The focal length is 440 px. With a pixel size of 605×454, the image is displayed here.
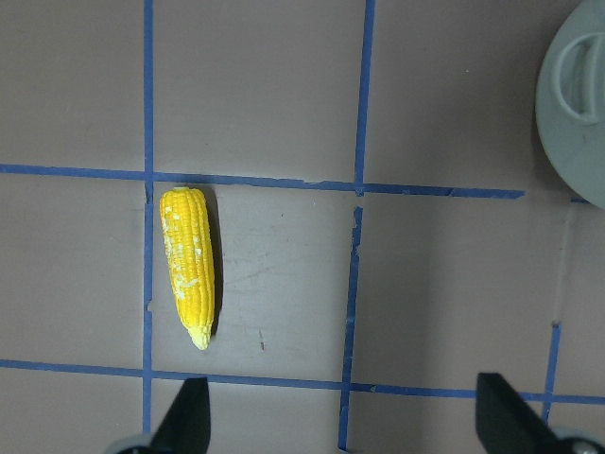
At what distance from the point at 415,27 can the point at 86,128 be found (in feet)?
1.213

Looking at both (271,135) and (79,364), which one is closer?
(271,135)

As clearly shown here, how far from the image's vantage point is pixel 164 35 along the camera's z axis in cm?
46.7

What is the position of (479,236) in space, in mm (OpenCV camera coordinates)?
(189, 12, 493)

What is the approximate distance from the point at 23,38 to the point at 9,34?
0.048 feet

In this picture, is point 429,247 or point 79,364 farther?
point 79,364

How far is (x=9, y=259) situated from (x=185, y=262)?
0.726 ft

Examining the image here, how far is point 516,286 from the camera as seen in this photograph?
50.0 centimetres

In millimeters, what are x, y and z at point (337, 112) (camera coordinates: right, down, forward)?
(29, -122, 476)

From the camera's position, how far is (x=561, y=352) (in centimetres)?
51.0

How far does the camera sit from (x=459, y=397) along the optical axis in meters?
0.521

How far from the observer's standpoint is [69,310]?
20.44 inches

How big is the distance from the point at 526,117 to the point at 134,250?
1.498 ft

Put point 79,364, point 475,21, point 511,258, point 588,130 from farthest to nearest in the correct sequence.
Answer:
point 79,364 > point 511,258 > point 475,21 > point 588,130

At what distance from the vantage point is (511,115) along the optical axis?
473 mm

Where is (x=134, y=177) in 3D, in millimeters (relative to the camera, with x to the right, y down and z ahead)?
(-196, -54, 494)

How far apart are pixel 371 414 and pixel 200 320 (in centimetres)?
23.2

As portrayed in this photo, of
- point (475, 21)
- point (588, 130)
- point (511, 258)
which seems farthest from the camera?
point (511, 258)

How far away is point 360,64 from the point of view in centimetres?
46.7

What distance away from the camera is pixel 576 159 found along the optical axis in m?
0.443

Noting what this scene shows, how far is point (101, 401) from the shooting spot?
53.5 centimetres

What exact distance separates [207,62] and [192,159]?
10.4cm

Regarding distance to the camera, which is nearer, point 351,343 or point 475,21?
point 475,21
